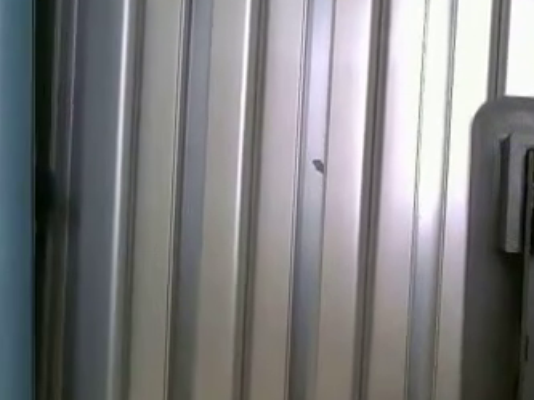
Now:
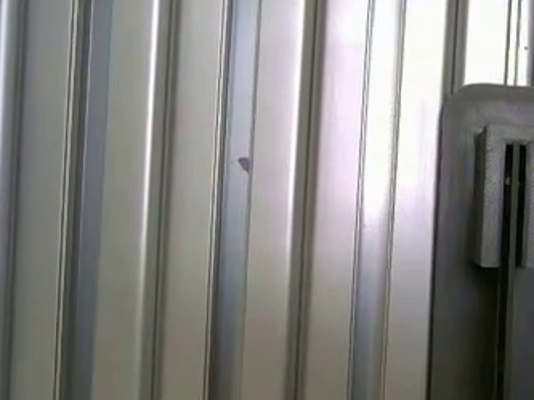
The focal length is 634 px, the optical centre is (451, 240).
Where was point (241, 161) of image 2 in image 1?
[315, 163]
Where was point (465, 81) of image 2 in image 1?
[506, 92]
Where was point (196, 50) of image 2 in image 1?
[280, 70]
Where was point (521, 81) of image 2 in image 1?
out of view
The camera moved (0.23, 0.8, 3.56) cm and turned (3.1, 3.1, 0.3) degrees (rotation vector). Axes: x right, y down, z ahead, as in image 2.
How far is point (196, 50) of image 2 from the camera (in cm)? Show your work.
Match in image 1: (280, 70)
Lens distortion: small
With the camera's turn undone = (280, 70) rotated by (-3.1, -3.1, -0.3) degrees = (244, 105)
Shift in y = 105 − 50 = 55 px
Pixels from centre = 105 − 240 = -135 px
Depth = (focal length × move down − pixels from centre × move ahead) / shift = (634 × 0.8 − (-135) × 3.56) / 55 = (507.2 − (-480.6)) / 55 = 987.8 / 55 = 18.0 cm
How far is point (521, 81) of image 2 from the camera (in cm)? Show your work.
Match in image 1: out of view, so can't triangulate
Estimated depth ≈ 18.3 cm
